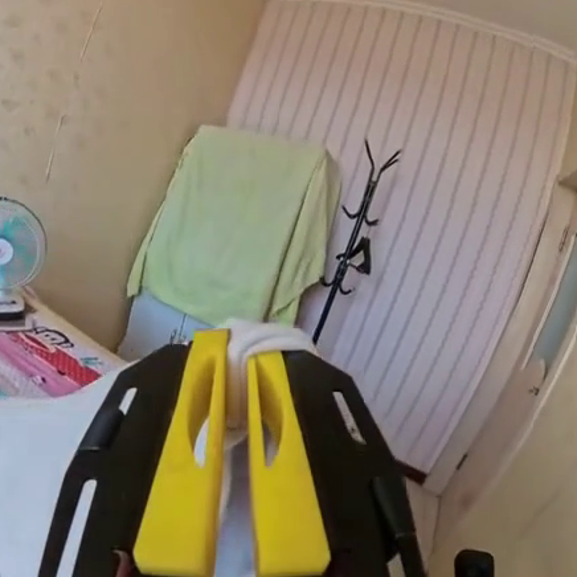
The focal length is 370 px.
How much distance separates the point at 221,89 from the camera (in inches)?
95.92

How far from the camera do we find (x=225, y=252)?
6.868 feet

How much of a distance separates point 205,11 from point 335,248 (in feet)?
5.796

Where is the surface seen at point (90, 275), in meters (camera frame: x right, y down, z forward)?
(-1.141, -0.098, 1.969)

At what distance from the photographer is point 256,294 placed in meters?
2.010

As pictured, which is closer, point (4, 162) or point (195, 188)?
point (4, 162)

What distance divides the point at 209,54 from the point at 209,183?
93.2 centimetres

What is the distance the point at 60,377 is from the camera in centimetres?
107.5

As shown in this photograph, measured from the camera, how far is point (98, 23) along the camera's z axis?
149.6 cm

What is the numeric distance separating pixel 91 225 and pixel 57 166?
0.400 m

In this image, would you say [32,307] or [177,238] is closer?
[32,307]

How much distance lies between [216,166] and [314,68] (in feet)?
3.203

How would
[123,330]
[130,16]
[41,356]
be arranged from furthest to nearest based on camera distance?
[123,330] > [130,16] > [41,356]

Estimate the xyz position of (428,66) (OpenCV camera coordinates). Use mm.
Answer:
(910, -1425, 2107)

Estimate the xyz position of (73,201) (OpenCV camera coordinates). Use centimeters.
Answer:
(-111.7, -49.1, 174.3)

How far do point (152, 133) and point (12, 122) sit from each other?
87.3 centimetres

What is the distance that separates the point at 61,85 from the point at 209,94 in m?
1.086

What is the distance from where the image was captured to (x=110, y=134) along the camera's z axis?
182.2 cm

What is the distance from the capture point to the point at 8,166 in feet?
4.506

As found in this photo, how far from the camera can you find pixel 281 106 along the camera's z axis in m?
2.404

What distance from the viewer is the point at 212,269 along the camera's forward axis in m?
2.094

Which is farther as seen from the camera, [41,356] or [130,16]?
[130,16]

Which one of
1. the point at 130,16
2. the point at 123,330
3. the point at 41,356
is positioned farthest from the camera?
the point at 123,330
